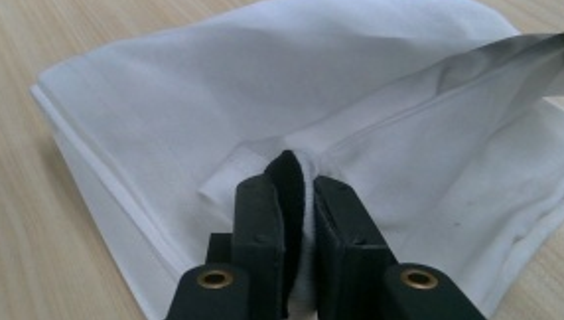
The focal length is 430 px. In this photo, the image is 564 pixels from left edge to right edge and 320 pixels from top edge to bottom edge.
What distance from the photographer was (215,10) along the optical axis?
244 millimetres

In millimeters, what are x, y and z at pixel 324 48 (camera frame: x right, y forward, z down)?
(19, 201, -51)

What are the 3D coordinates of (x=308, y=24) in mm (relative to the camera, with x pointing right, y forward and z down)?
(12, 215, -66)

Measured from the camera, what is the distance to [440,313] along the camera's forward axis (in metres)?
0.06

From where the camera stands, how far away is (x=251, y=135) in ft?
0.55

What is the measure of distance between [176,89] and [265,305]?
0.435ft

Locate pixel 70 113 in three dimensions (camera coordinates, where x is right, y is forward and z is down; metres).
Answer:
(-0.088, 0.172, -0.019)

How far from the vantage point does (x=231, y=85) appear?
187mm

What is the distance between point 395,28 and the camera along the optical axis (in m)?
0.21

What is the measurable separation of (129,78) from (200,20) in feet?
0.23

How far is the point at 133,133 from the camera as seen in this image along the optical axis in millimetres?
171

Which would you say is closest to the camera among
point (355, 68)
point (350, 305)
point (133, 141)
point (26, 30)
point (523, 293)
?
point (350, 305)

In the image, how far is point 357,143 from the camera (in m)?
0.15

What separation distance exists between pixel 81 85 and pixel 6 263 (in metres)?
0.08

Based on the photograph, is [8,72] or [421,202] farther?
[8,72]

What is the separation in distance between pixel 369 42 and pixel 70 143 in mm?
138

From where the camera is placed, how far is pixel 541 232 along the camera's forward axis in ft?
0.53

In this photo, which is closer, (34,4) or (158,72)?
(158,72)

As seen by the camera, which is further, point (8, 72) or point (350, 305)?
point (8, 72)

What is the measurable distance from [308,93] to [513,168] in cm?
8.5

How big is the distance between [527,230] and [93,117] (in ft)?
0.56

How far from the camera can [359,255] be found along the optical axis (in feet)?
0.24

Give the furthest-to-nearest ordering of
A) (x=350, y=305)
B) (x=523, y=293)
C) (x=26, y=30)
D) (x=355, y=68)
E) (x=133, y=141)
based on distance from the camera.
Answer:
(x=26, y=30), (x=355, y=68), (x=133, y=141), (x=523, y=293), (x=350, y=305)
